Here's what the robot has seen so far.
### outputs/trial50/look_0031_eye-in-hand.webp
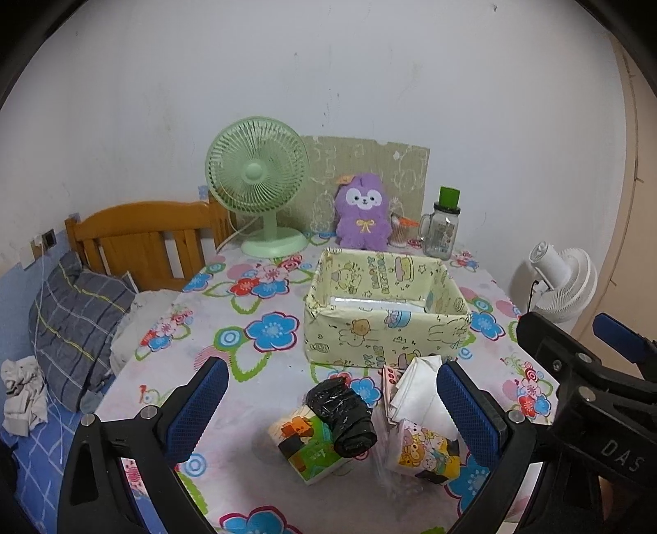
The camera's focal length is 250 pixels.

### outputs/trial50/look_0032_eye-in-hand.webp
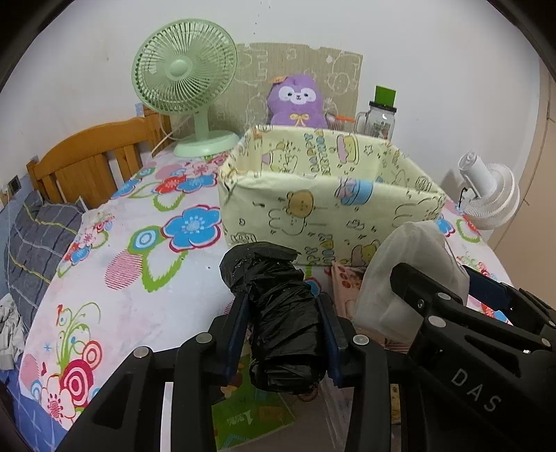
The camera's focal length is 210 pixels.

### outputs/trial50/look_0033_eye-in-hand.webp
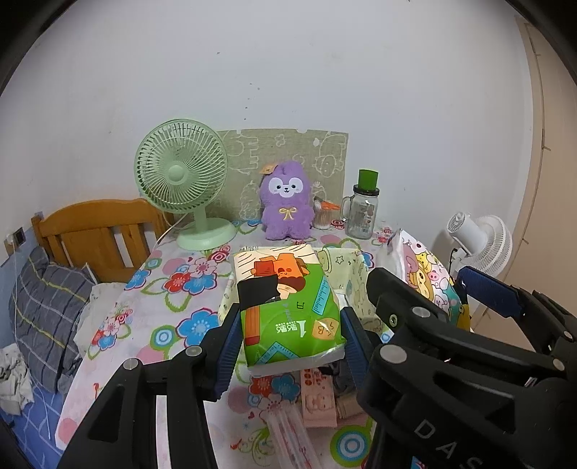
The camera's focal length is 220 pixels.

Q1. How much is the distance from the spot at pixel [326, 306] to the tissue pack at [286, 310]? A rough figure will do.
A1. roughly 2 cm

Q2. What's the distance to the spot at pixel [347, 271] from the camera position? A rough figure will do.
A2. The depth is 37 cm.

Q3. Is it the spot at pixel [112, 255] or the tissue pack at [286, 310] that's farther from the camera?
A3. I'd go with the spot at pixel [112, 255].

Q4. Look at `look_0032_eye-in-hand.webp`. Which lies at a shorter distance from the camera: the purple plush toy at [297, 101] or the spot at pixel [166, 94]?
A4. The spot at pixel [166, 94] is nearer.

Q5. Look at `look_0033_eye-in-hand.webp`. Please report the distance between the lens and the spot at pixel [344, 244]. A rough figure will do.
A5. The camera is 57 cm from the spot at pixel [344, 244].

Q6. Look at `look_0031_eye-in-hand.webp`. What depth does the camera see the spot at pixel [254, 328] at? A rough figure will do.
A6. It's about 37 cm away.

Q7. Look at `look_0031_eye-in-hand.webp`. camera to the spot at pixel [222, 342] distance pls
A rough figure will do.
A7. Close to 34 cm.

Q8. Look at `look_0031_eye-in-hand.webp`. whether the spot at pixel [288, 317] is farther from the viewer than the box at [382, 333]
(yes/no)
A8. yes

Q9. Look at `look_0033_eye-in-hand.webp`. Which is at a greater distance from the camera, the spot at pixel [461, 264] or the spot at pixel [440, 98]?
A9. The spot at pixel [461, 264] is deeper.

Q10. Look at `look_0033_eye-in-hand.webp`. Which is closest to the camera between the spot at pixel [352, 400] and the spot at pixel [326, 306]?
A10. The spot at pixel [326, 306] is nearer.

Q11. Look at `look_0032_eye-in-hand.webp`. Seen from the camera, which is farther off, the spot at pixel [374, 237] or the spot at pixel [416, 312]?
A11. The spot at pixel [374, 237] is the more distant one.

